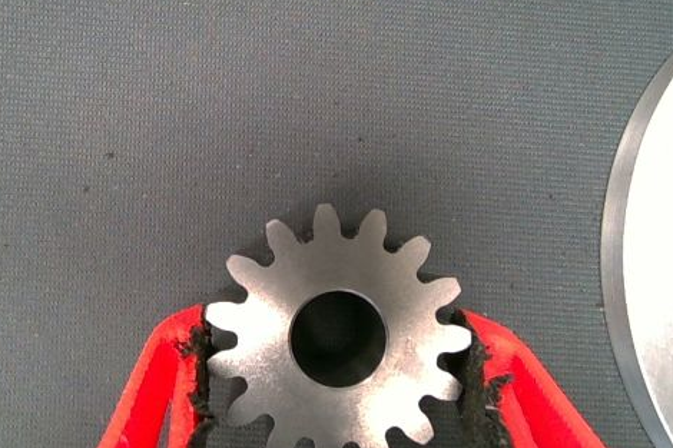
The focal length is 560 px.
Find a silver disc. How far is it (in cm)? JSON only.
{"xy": [663, 224], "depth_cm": 11.2}
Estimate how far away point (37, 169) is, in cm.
11.3
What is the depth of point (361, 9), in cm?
11.9
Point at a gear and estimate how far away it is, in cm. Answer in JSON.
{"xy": [322, 397], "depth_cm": 8.4}
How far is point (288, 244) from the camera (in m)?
0.092
